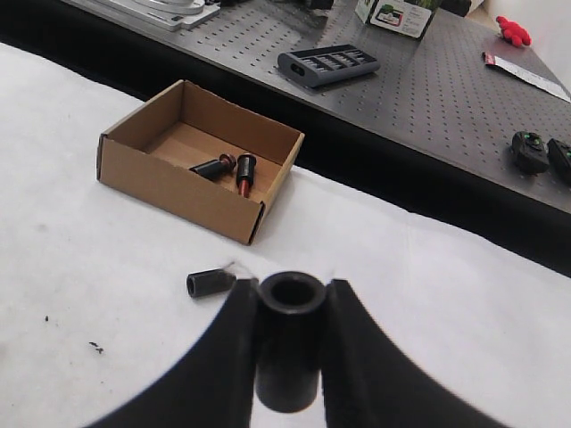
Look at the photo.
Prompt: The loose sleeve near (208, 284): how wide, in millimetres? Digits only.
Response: 19

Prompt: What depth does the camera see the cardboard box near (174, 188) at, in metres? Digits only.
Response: 0.377

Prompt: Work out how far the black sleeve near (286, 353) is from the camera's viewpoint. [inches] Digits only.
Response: 4.2

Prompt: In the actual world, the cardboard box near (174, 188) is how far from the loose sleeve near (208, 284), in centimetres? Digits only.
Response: 9.6

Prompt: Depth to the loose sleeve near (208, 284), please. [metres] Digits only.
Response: 0.329

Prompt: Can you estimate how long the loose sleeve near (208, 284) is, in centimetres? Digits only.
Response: 3.8

